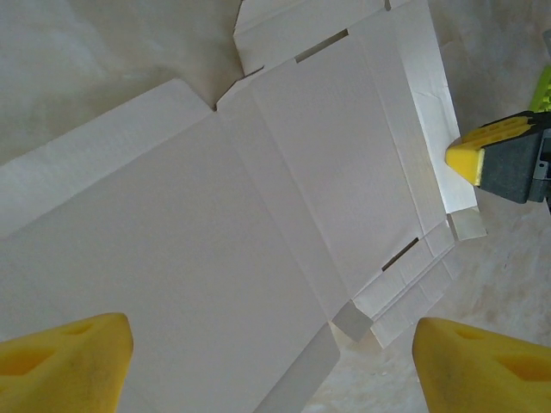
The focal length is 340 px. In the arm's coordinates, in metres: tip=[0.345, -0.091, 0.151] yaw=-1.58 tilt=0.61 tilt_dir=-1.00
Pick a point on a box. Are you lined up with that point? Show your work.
Box: pixel (295, 208)
Spot straight below the gripper: (160, 237)
Gap right in the picture: about 0.099 m
Gap up in the picture: about 0.012 m
Picture right, in the arm's axes = (cos(yaw), sin(yaw)) = (cos(-1.58), sin(-1.58)) = (-0.009, -1.000)
Picture up, in the arm's axes = (-sin(yaw), cos(yaw)) = (1.000, -0.009)
Move = gap right * picture right + gap up * picture up = 0.099 * (-0.009, -1.000) + 0.012 * (1.000, -0.009) = (0.011, -0.099) m
Target = tip + move = (0.345, -0.091) + (0.011, -0.099) = (0.356, -0.190) m
Distance to move = sqrt(0.011^2 + (-0.099)^2) = 0.100 m
Lined up (within 0.02 m)? 0.100 >= 0.02, so no
